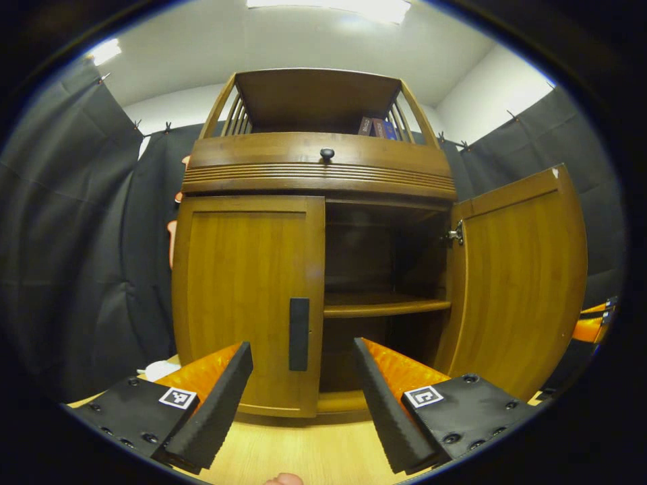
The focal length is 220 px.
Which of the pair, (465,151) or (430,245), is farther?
(465,151)

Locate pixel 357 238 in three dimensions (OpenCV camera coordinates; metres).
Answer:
(0.118, -0.015, 0.736)

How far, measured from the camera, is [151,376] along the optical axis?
335mm

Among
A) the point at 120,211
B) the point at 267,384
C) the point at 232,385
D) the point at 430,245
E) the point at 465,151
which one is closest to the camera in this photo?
the point at 232,385

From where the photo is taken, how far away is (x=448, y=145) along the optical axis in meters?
1.075

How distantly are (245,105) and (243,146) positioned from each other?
485mm

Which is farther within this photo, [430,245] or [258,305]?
[430,245]

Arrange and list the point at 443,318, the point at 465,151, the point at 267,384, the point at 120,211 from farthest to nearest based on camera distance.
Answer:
1. the point at 465,151
2. the point at 120,211
3. the point at 443,318
4. the point at 267,384

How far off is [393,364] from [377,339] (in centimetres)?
71.1

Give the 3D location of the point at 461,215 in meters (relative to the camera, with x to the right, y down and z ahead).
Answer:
(0.267, -0.060, 0.352)

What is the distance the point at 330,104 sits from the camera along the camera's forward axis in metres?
0.668

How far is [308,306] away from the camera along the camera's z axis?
1.020ft

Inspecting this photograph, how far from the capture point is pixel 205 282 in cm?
32.3

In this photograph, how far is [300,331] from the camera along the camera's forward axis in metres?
0.304

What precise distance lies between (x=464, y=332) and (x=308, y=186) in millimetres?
419

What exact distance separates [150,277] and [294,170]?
985 mm

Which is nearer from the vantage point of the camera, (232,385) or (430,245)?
(232,385)

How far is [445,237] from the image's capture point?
16.06 inches

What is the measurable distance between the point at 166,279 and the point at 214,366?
990 mm

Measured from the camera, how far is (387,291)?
72.3cm

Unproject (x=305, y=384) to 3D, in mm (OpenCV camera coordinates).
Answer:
(-24, 303, 324)

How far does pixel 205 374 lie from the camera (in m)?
0.081

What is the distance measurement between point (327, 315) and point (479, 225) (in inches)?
12.57
